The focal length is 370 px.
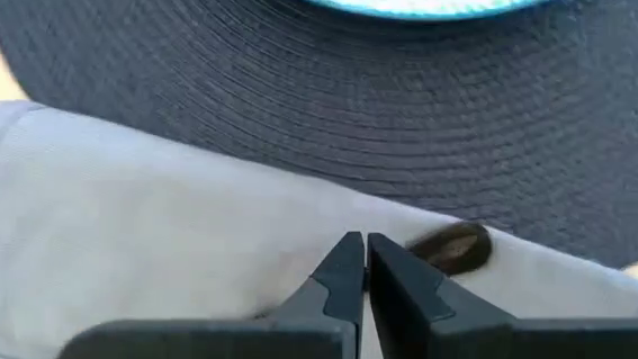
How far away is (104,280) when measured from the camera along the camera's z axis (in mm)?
131

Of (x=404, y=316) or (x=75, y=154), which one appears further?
(x=75, y=154)

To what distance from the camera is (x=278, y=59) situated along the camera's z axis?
13.5cm

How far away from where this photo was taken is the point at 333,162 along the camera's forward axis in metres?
0.129

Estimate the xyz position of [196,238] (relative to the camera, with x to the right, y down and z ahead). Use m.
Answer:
(-0.043, 0.021, 0.129)

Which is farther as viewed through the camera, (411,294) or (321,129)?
(321,129)

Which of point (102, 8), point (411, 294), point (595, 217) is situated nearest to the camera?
point (411, 294)

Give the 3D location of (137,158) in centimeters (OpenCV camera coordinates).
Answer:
(-6.4, -0.8, 13.3)

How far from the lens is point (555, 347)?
3.3 cm

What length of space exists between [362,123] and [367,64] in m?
0.022

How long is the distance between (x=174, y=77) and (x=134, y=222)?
0.180 ft

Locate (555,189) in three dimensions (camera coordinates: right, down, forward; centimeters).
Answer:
(8.2, 0.4, 12.2)

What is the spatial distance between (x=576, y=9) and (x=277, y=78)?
0.110 meters

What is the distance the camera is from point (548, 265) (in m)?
0.118

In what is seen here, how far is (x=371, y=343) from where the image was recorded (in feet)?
0.388

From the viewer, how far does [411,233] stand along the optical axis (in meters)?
0.121

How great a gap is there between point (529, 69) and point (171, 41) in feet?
0.431

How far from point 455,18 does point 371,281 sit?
0.091 meters

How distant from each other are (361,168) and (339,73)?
3.6 cm

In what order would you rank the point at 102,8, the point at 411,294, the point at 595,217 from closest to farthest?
the point at 411,294 < the point at 595,217 < the point at 102,8

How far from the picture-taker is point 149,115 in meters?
0.138

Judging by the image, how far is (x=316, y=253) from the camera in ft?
0.404
